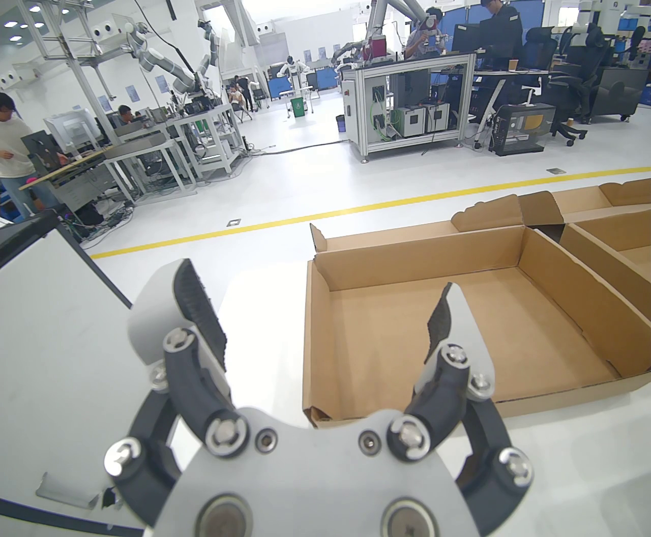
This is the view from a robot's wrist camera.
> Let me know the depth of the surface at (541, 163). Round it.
Estimated at 221 cm.
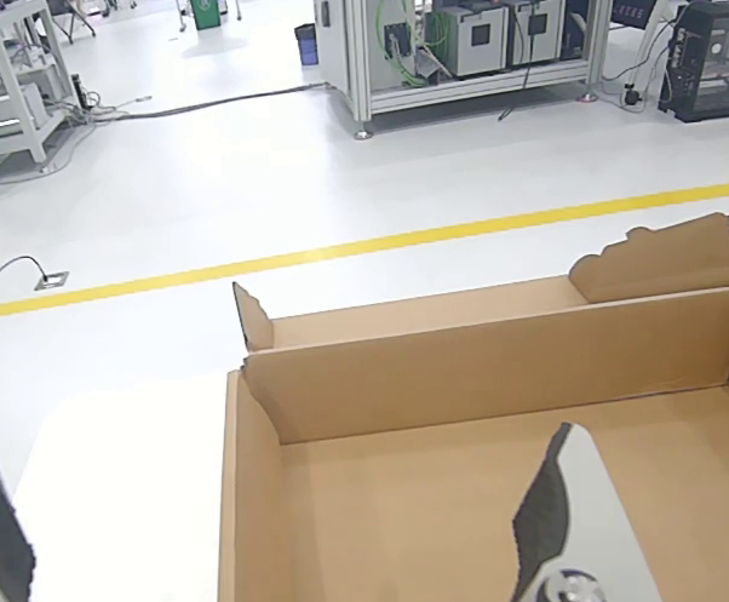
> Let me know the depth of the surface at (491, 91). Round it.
Estimated at 321 cm.
